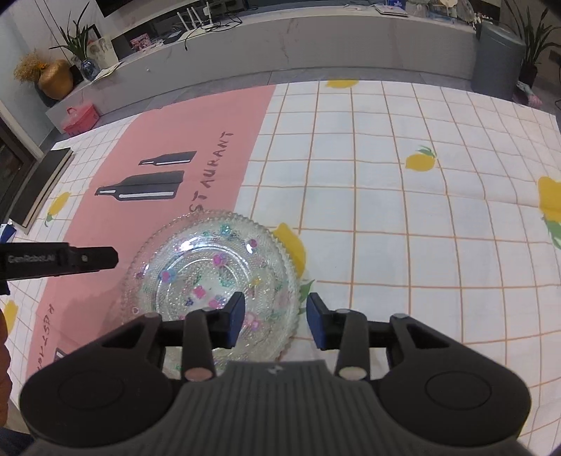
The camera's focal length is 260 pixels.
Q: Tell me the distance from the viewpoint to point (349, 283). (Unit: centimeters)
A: Roughly 21.0 centimeters.
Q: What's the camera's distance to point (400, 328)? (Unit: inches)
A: Somewhere near 3.1 inches.
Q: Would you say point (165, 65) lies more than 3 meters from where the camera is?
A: no
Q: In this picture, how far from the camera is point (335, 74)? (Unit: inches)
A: 44.1 inches from the camera.
